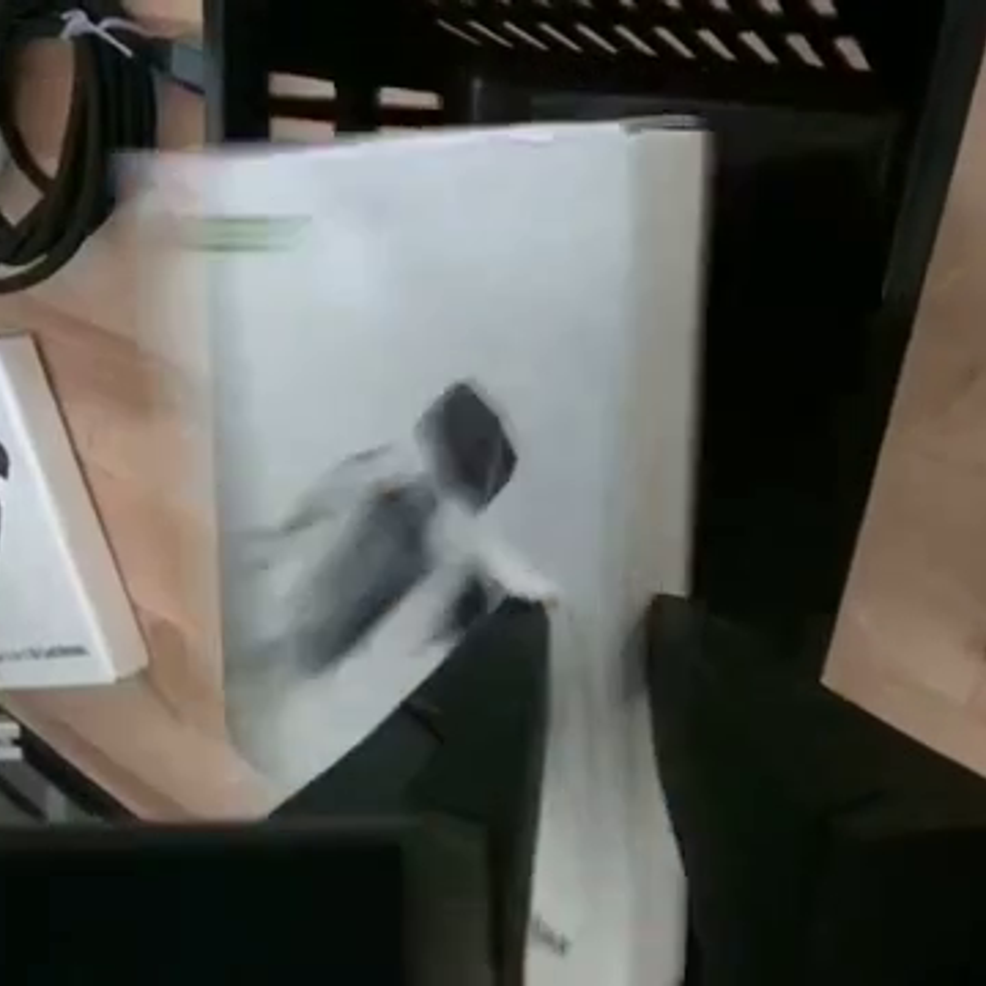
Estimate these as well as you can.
What left-right and up-down translation of the end effector aligns it with the white printed card at 450,436, leaving depth alone in inches?
0.8 inches to the left, 1.0 inches up
